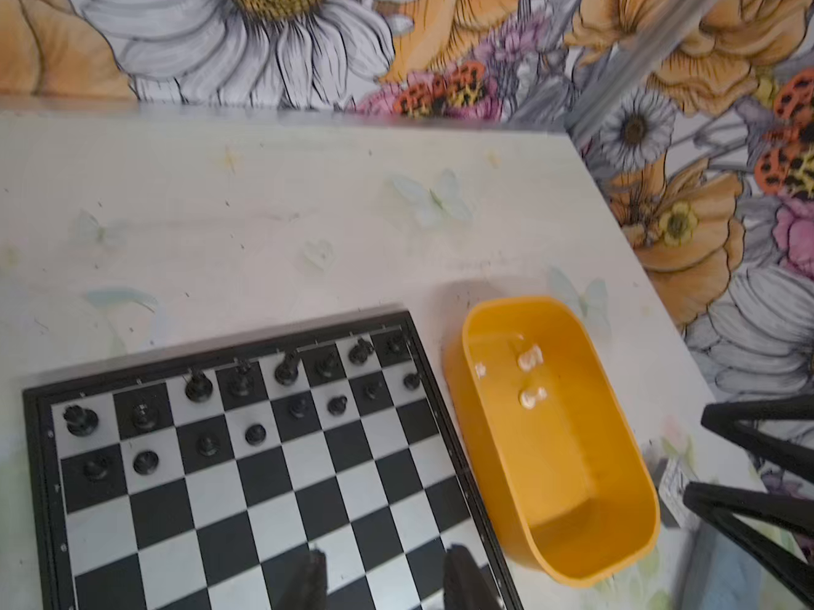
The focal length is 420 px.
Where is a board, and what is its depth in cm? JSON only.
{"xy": [220, 545], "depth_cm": 29.6}
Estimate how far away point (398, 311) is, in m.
0.454
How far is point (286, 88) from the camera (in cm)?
51.1
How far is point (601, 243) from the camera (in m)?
0.643
